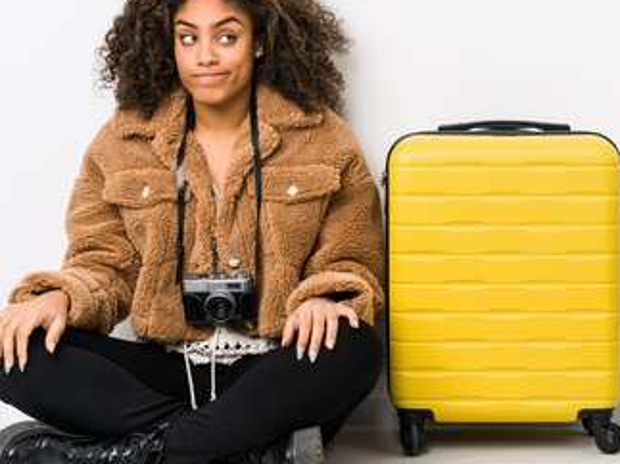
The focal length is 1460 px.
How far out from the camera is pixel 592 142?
242 centimetres

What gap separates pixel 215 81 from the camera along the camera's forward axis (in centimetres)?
245

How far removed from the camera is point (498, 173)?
2.43 metres

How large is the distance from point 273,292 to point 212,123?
0.32 m

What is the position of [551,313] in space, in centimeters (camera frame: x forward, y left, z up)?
(244, -41, -14)

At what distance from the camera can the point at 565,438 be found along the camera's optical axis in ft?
8.40

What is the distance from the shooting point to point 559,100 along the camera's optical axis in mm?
2596

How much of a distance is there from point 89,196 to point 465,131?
655 mm

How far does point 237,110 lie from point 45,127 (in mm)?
400

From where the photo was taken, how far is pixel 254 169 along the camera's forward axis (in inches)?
96.6

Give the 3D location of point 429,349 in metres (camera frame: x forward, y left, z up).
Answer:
(2.45, -0.20, -0.20)

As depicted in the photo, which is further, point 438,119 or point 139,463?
point 438,119

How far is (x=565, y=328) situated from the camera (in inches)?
96.1

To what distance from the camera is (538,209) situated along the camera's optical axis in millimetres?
2430

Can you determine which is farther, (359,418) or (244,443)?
(359,418)

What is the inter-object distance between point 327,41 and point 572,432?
82cm

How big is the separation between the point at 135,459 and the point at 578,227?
0.82 metres

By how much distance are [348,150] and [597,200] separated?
431mm

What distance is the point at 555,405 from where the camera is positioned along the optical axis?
2.44 meters

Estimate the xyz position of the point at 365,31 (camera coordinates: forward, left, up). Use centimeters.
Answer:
(261, -10, 36)
